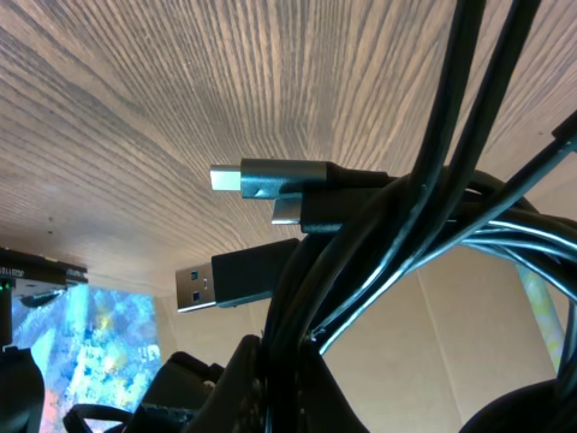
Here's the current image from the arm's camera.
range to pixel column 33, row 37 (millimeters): 150
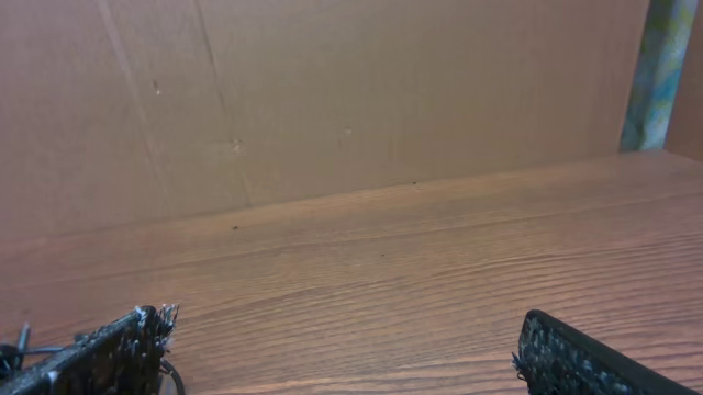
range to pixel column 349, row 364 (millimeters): 308
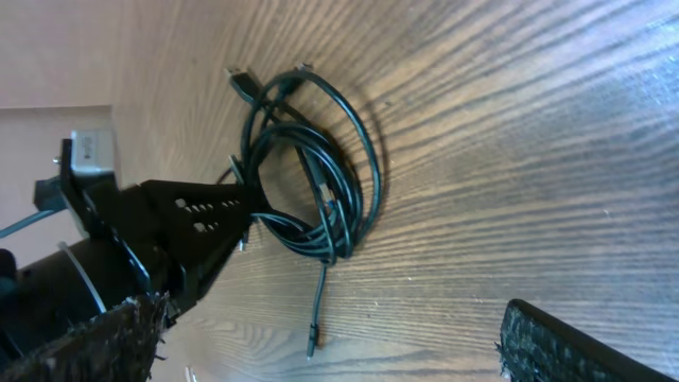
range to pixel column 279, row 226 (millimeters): 274
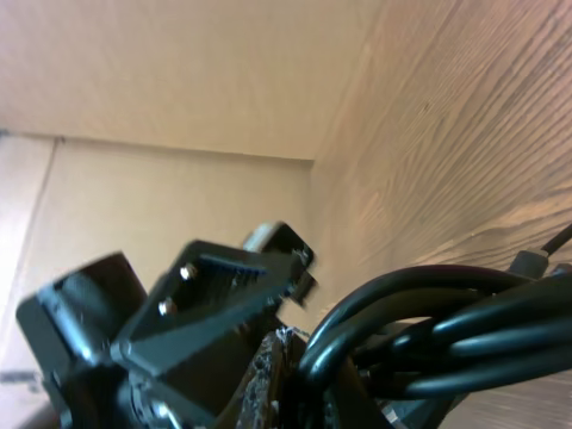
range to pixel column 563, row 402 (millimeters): 219
